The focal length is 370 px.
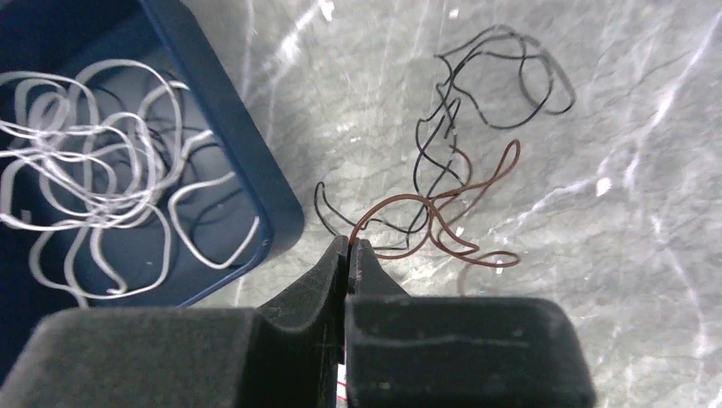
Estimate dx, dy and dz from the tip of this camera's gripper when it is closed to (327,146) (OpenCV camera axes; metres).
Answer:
(-0.019, -0.053, 0.081)

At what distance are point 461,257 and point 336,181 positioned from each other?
0.291ft

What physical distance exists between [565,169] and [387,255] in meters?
0.116

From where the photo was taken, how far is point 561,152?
0.214 m

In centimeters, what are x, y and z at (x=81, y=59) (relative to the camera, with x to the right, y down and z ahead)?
(-18.9, -9.4, 24.1)

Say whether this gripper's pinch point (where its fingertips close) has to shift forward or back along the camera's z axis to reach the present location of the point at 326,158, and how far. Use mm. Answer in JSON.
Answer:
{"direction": "forward", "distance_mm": 81}

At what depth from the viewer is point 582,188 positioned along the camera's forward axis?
214mm

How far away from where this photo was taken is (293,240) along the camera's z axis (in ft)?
0.728

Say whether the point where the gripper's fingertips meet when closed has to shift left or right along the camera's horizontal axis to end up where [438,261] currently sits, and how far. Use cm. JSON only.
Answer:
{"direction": "right", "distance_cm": 4.8}

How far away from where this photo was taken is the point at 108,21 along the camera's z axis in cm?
22.7

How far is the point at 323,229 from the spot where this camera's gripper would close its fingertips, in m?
0.086

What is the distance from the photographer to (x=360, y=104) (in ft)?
0.745

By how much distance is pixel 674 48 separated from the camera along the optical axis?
0.206 m

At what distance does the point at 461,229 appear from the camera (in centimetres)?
22.2

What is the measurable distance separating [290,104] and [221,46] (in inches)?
2.37

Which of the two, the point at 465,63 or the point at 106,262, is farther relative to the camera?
the point at 106,262

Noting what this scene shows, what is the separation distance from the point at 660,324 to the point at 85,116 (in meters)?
0.381

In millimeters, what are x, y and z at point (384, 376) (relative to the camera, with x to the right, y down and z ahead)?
(1, 14, 30)

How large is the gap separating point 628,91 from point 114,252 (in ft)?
1.102

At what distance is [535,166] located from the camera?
0.216 m

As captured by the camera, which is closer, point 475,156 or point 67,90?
point 475,156

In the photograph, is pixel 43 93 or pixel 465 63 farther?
pixel 43 93

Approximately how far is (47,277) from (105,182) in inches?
3.06

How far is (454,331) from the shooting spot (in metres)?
0.032

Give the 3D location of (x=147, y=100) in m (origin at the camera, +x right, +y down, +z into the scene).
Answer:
(-0.142, -0.066, 0.236)
